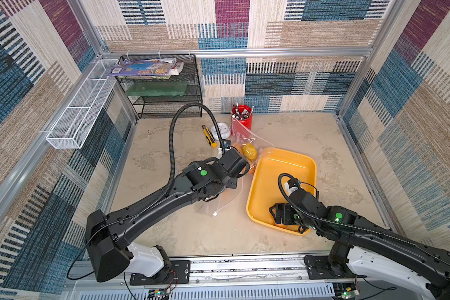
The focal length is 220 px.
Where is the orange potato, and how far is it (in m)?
(237, 145), 0.984 m
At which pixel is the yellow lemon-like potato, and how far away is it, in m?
(249, 151), 0.956 m
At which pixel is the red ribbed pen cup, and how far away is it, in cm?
(241, 115), 101.5 cm
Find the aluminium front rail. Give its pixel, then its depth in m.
(220, 277), 0.744 m
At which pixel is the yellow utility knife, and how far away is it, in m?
(209, 138), 1.102 m
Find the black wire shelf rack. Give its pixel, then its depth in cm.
(162, 85), 105.3 cm
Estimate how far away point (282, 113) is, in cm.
124.5
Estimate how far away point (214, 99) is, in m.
1.187
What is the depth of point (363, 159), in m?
1.080
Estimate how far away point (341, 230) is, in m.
0.535
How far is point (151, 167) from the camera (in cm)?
102.6
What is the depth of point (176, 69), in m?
0.846
